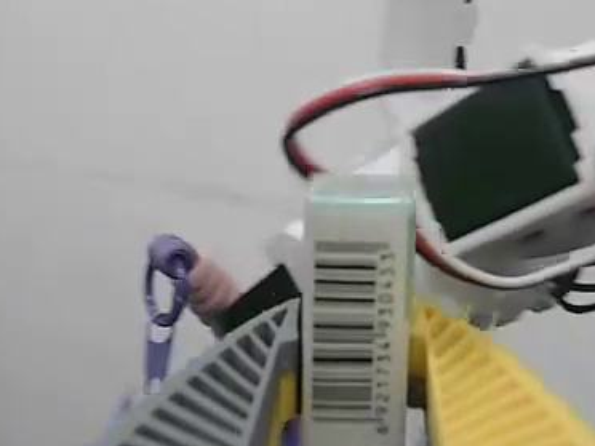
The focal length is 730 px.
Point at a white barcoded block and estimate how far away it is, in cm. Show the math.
Position in the image: (355, 339)
Endpoints: (303, 347), (409, 350)
Size in pixels = √((409 - 303)² + (350 - 347)²) = 106 px
Physical size ≈ 1.7 cm
Depth = focal length · physical size / size in pixels = 730 · 1.7 / 106 = 11.7 cm
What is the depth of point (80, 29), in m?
1.040
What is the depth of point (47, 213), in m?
1.065
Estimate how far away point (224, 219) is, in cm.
88.9
